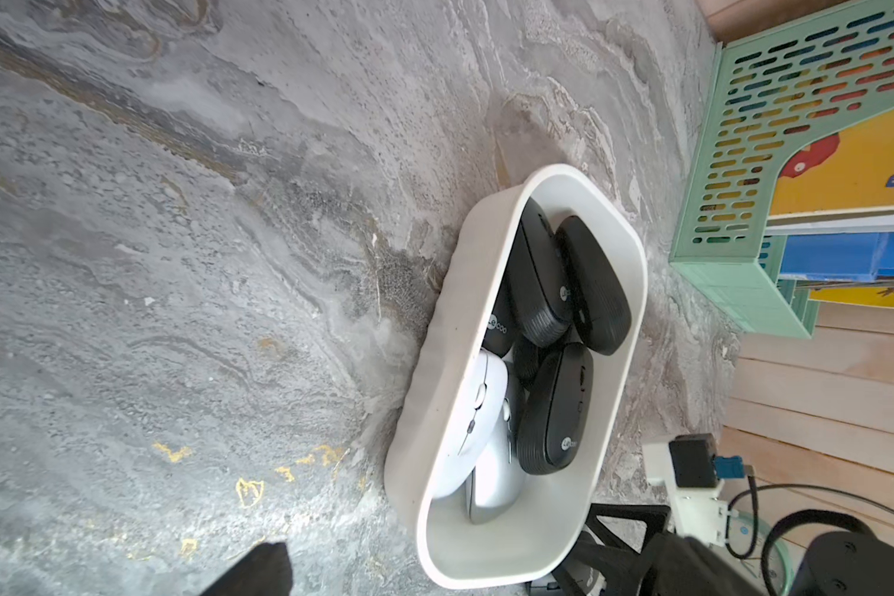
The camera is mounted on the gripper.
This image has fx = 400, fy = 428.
The real-world width of the black mouse @ x=550, y=429 is close to 45 millimeters.
Going straight from the white mouse @ x=483, y=390 to the white storage box @ x=511, y=550 covers 119 millimeters.
